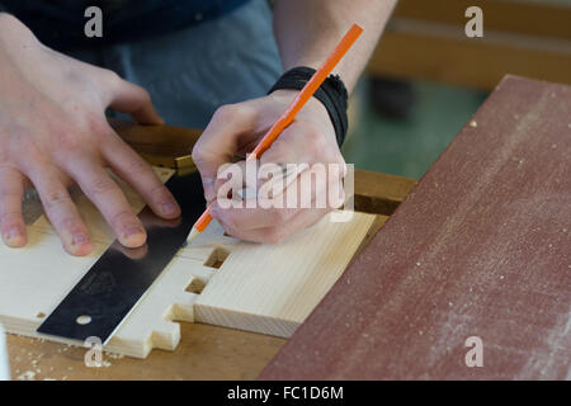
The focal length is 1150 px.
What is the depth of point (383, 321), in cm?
55.9
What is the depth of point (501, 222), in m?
0.63
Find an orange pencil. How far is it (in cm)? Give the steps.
Location: (291, 113)
Edges: (187, 242), (359, 27)
Span in the image = √((359 - 187)² + (242 - 27)²) = 275 px
Actual span ≈ 15.5 cm
Depth = focal length × actual span / span in the image = 1150 × 15.5 / 275 = 64.8 cm
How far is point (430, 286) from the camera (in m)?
0.58
